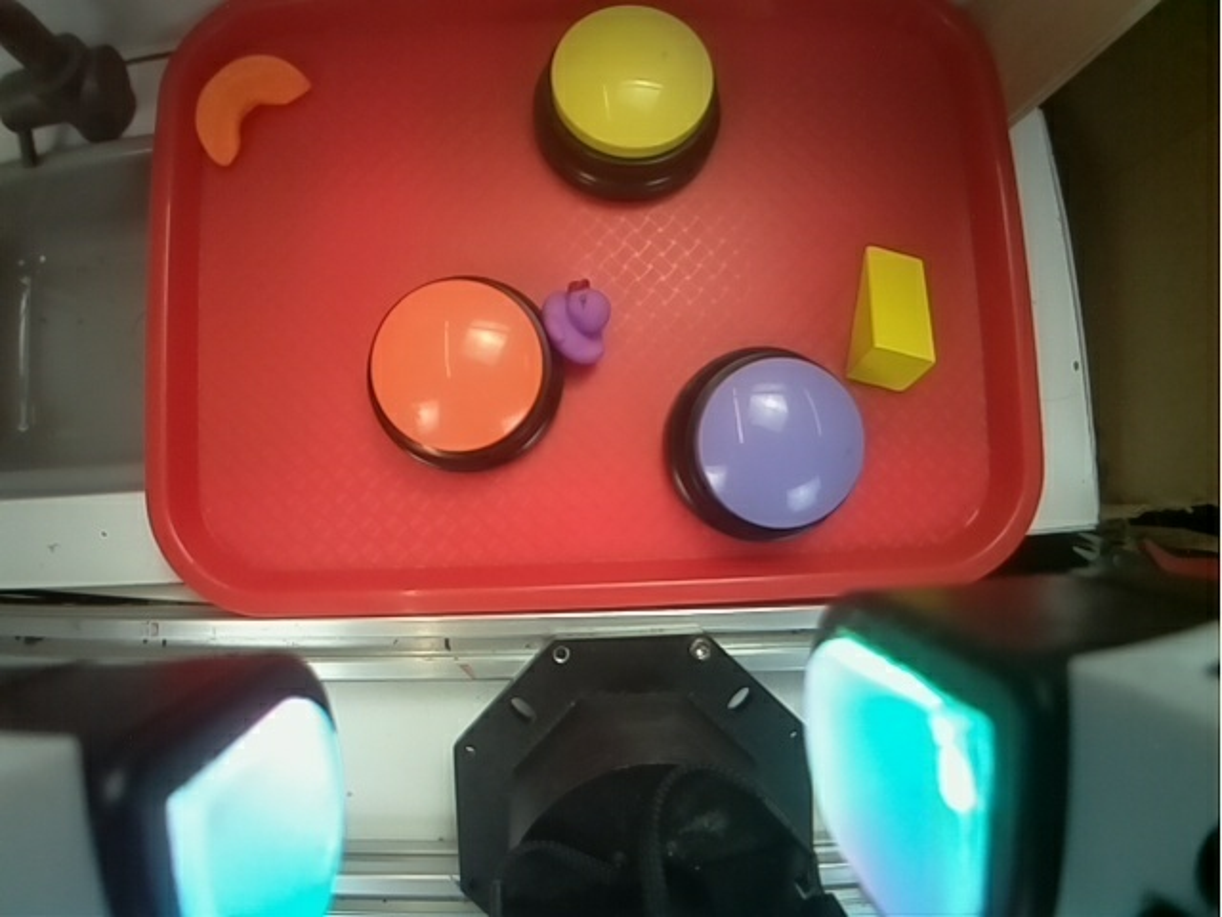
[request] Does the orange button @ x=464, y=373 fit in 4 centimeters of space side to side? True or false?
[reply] false
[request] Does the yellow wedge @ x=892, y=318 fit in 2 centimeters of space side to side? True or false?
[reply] false
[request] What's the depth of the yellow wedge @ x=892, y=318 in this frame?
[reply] 28.0 centimeters
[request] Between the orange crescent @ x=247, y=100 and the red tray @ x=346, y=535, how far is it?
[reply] 20.9 centimeters
